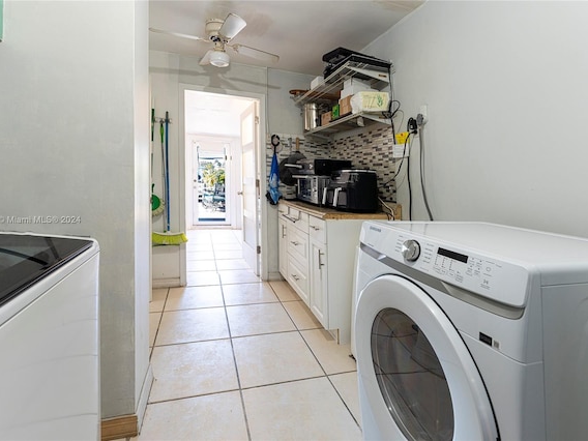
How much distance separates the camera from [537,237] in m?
1.01

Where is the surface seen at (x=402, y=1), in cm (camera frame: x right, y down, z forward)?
(70, -143, 192)

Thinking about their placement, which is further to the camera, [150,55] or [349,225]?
[150,55]

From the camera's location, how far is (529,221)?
1.38m

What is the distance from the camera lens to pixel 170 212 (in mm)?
2829

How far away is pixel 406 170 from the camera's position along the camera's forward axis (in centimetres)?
211

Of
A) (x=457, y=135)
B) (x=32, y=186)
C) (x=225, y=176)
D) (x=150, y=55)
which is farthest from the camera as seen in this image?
(x=225, y=176)

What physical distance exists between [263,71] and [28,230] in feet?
8.75

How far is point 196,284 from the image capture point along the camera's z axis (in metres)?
3.02

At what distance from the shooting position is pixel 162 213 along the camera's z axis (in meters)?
2.80

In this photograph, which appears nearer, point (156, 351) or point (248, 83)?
point (156, 351)

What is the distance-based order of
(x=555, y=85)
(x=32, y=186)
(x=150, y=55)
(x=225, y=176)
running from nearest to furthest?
1. (x=32, y=186)
2. (x=555, y=85)
3. (x=150, y=55)
4. (x=225, y=176)

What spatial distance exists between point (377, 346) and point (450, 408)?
0.28 m

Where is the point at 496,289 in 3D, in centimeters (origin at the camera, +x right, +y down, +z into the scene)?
(41, 14, 61)

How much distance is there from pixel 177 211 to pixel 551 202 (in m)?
2.76

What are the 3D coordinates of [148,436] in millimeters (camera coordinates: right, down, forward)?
(-609, 900, 1174)

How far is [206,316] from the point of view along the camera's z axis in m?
2.29

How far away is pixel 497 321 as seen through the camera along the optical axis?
23.5 inches

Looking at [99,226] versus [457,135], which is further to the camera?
[457,135]

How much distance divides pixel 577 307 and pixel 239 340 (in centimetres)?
176

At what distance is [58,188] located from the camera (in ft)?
3.39

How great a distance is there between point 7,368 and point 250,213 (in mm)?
3353

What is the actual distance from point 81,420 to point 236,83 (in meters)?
2.97
